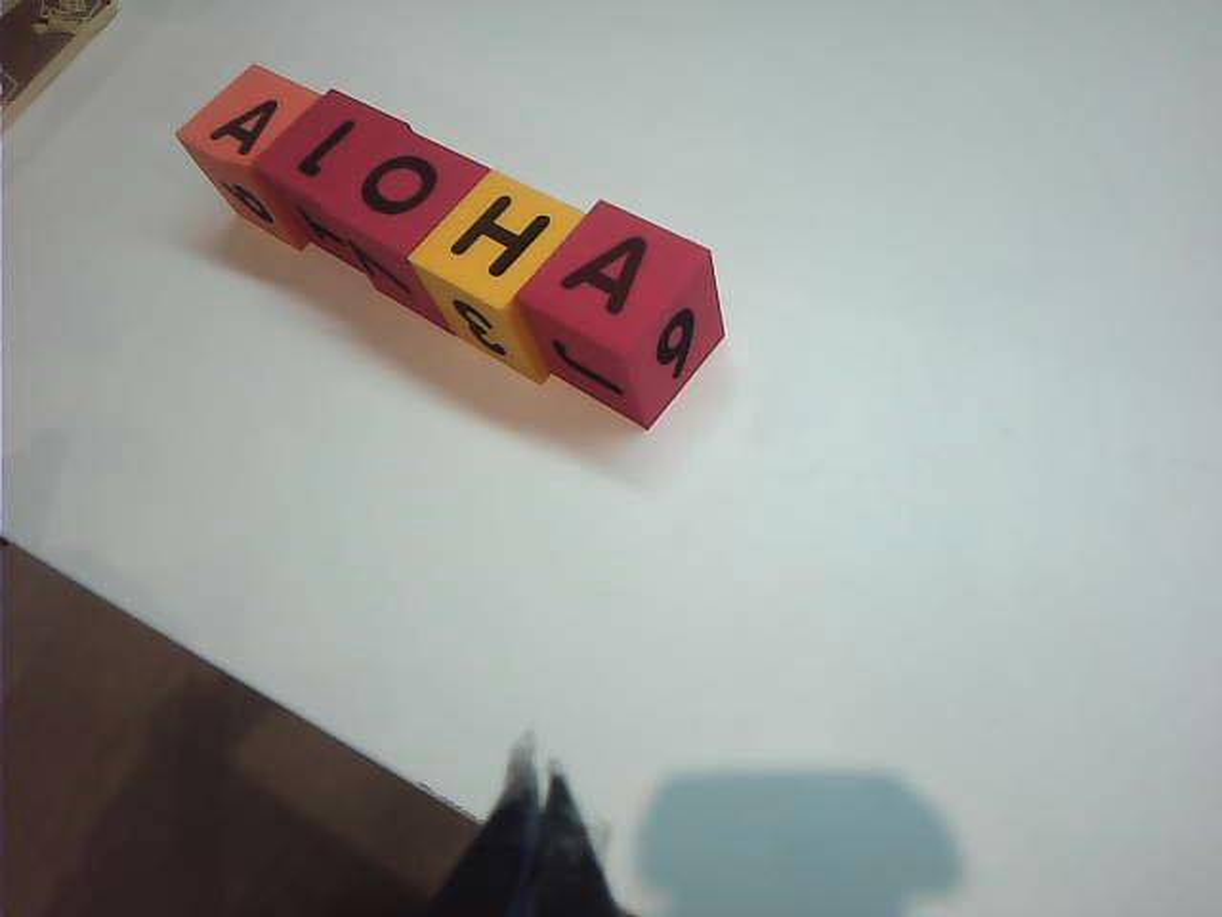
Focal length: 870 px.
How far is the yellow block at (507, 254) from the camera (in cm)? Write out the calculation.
Physical size ≈ 6.7 cm
Edge pixels: (465, 339), (540, 191)
Size in pixels = √((540 − 465)² + (339 − 191)²) = 166 px
Depth = focal length × physical size ÷ size in pixels = 870 × 6.7 ÷ 166 = 35.1 cm
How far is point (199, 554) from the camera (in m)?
0.341
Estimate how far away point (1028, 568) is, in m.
0.275
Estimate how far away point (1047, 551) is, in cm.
27.7
